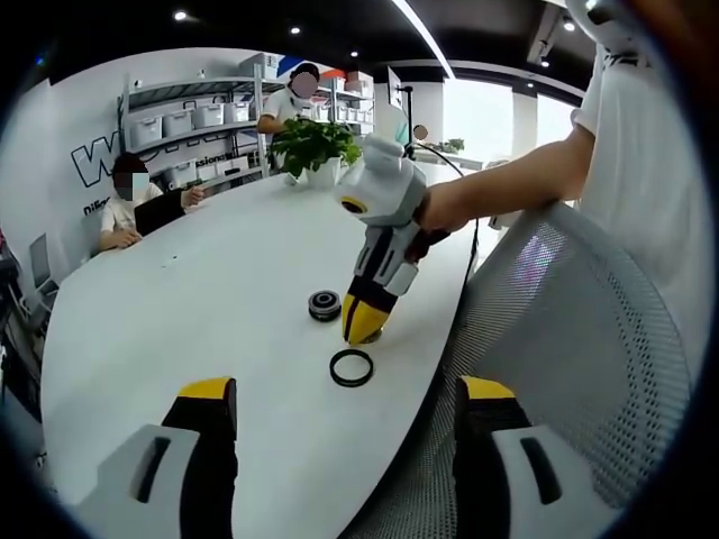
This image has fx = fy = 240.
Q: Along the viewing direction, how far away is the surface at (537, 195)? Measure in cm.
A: 22 centimetres
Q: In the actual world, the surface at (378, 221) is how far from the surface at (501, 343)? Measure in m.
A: 0.19 metres
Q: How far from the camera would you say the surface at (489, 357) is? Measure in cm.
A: 21 centimetres
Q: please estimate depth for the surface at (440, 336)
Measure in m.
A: 0.27 metres
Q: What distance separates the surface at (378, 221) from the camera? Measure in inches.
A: 9 inches
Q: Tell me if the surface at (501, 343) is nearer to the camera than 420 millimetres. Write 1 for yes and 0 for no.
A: 1
